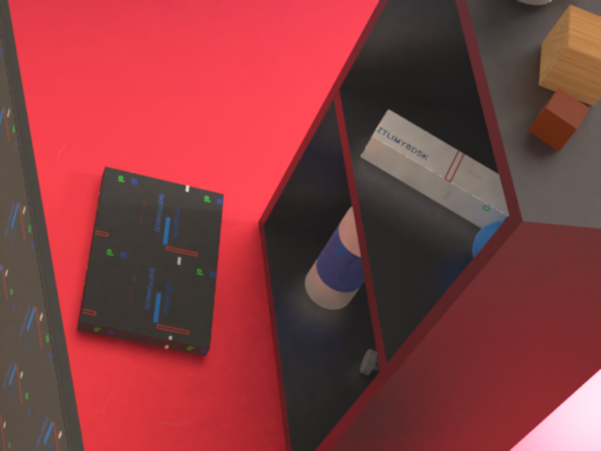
### the camera and the bolt near (369, 362) less than 3.3 m apart? Yes or no?
yes

### What is the depth value of the block near (573, 55)? In metres, please.
about 1.00 m

### depth from camera for the spot at (388, 57)
In metres, please.
about 1.29 m

### Out of the box near (437, 171) and the spot at (314, 267), which one is the farther away?
the spot at (314, 267)

